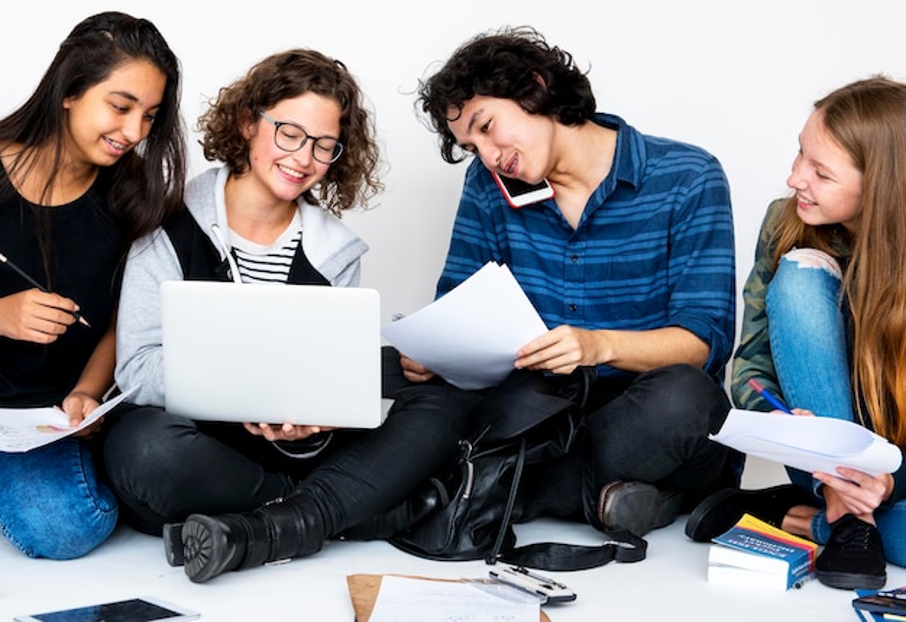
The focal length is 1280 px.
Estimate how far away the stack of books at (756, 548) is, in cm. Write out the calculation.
Edges: (708, 553), (817, 552)
Physical size ≈ 19.1 cm
Apparent size = √((817 - 708)² + (553 - 552)²) = 109 px
Distance = focal length · physical size / apparent size = 1280 · 19.1 / 109 = 224.3 cm
